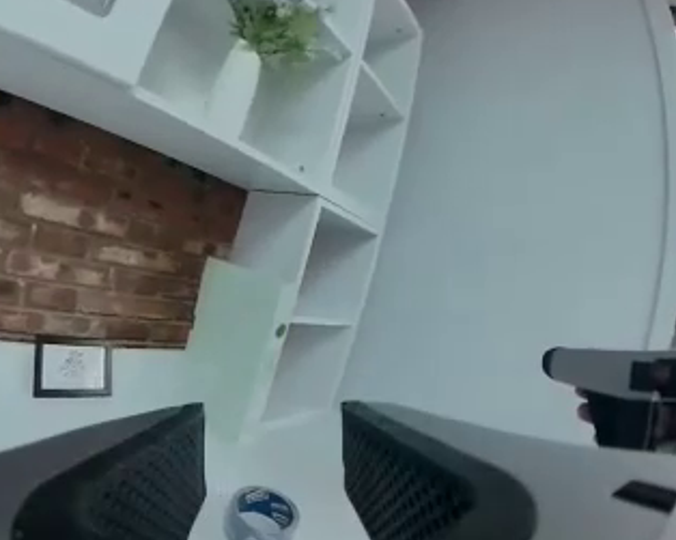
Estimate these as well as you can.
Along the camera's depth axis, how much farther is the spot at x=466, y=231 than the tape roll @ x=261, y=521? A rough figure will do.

72 cm

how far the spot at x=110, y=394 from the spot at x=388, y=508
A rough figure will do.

68 cm

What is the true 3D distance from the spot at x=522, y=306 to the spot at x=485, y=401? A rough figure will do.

31 cm

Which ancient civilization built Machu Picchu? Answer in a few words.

The Inca

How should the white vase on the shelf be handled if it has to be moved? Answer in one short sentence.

Grip it gently around the body and keep it upright so it doesn't tip or spill.

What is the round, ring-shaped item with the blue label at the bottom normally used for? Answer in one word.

Sticking

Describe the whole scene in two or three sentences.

The view is tilted and shows white open shelving against a pale wall, with a white vase of greenery on one of the shelves. To the left is a red-brown brick surface with a small black-framed picture below it. Dark gripper fingers reach in from the bottom, with a ring-shaped item with a blue label between them.

